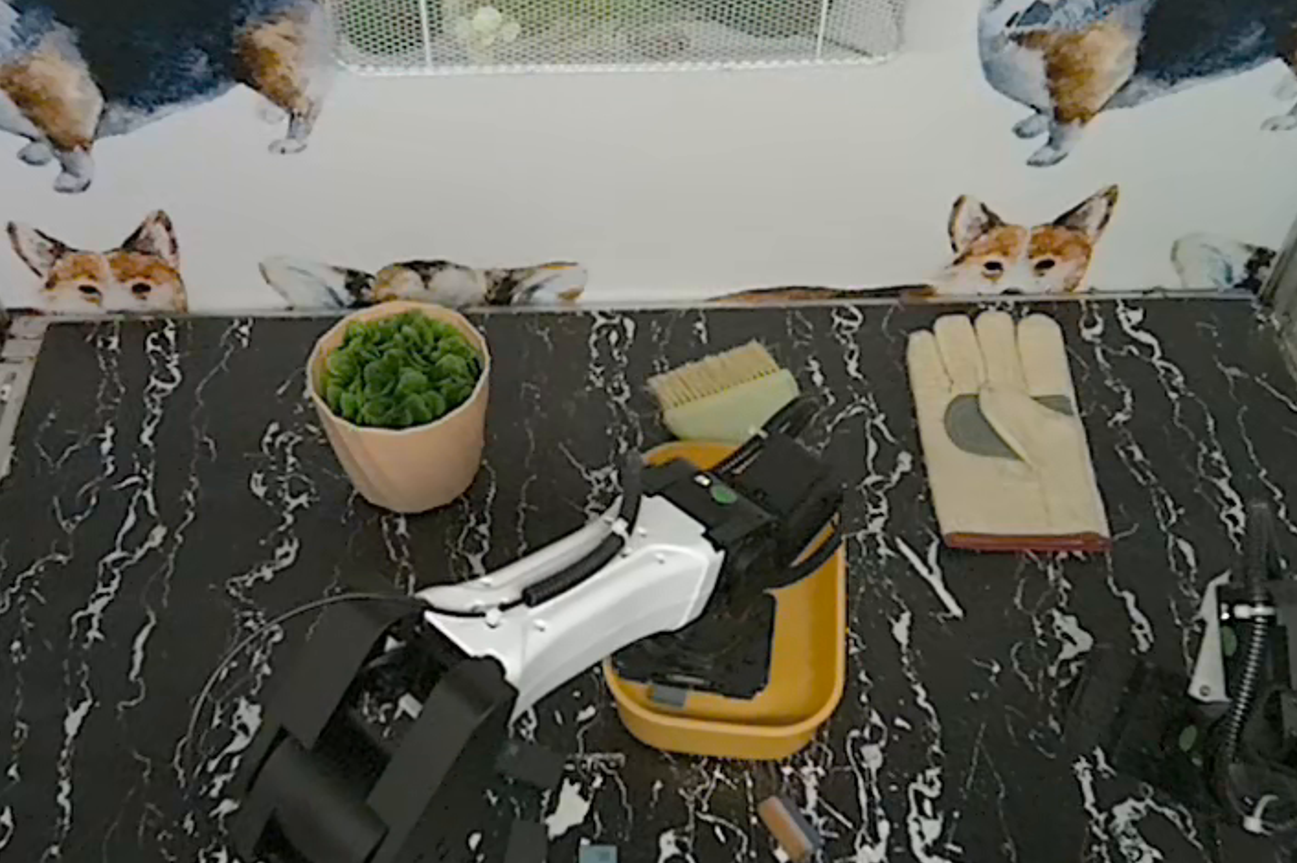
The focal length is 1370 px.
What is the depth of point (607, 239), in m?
1.229
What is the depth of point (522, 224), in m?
1.229
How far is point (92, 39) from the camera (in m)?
1.051
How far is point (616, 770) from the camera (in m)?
0.959
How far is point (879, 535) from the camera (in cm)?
108.8
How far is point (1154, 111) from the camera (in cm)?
113.4
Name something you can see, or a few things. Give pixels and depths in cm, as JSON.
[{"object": "brown eraser", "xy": [781, 823], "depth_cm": 92.3}, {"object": "beige work glove", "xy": [998, 392], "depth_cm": 116.0}]
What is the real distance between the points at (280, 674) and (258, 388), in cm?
28.6
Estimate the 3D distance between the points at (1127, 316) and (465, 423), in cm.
62.8
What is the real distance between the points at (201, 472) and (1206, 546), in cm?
81.1
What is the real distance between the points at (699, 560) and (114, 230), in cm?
73.6
